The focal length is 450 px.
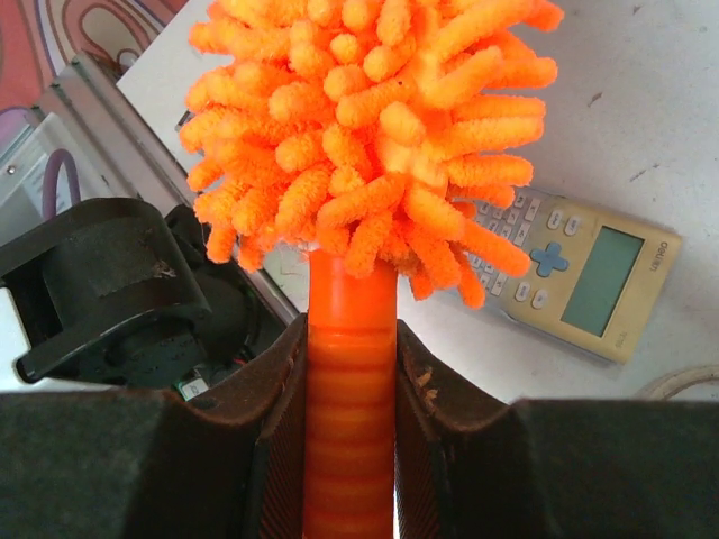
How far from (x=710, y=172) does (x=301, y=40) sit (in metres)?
0.264

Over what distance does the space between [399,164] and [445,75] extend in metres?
0.022

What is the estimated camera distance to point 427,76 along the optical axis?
0.099 meters

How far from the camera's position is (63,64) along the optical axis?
0.427 metres

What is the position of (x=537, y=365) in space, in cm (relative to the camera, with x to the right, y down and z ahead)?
(10.7, 5.4, 26.3)

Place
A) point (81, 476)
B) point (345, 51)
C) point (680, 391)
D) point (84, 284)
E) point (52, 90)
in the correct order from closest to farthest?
point (81, 476)
point (345, 51)
point (84, 284)
point (680, 391)
point (52, 90)

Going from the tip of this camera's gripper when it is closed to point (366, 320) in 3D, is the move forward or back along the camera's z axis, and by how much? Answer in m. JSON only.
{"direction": "back", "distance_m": 0.040}

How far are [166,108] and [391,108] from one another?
355 millimetres

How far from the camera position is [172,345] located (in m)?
0.210

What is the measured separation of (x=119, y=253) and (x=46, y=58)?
0.344m

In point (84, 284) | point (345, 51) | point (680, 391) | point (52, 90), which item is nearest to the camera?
point (345, 51)

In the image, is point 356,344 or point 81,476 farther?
point 356,344

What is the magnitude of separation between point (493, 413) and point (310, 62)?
7.9 centimetres

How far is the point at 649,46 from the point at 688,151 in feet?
0.235

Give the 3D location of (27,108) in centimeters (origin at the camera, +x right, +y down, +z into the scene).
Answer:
(-32.6, -16.3, 43.4)

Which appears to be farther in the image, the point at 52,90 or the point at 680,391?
the point at 52,90

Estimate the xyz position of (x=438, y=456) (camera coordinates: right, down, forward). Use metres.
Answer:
(0.010, 0.023, 0.055)

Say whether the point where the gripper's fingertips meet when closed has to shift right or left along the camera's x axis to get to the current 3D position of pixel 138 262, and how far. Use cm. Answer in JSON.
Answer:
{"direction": "left", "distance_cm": 9.7}

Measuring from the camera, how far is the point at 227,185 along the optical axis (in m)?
0.101

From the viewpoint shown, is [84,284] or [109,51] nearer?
[84,284]

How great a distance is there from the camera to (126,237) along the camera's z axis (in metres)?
0.203

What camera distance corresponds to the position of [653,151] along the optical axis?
0.862 feet

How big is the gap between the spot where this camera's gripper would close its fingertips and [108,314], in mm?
110

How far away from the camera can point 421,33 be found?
10.0 centimetres

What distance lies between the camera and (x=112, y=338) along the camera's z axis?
0.189 m

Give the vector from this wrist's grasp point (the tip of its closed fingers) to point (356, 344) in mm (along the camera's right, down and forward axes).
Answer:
(1, 0, -41)

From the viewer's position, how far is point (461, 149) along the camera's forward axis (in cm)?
10.0
